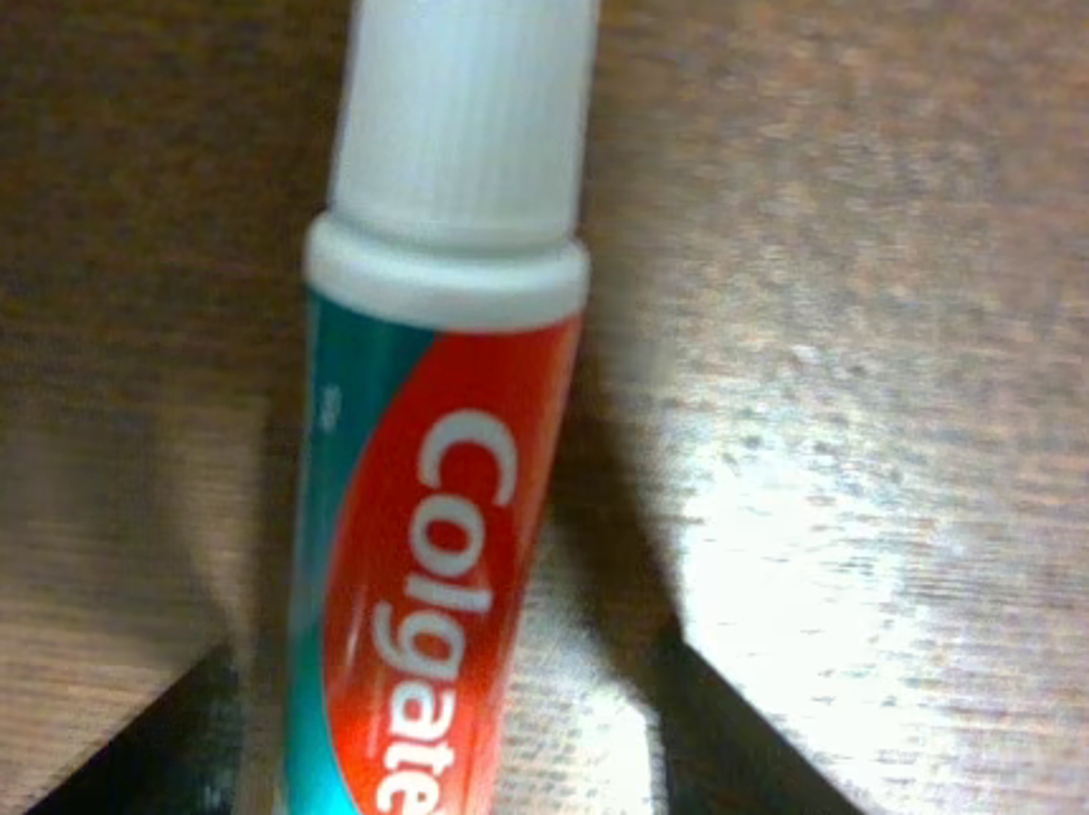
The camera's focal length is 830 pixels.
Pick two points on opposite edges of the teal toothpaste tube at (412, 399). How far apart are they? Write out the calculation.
True span ≈ 2.0 cm
Edges: (310, 394), (563, 407)
Span in the image = √((563 - 310)² + (407 - 394)²) = 253 px
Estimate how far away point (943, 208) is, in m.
0.073
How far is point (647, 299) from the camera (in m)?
0.077
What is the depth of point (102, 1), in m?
0.068
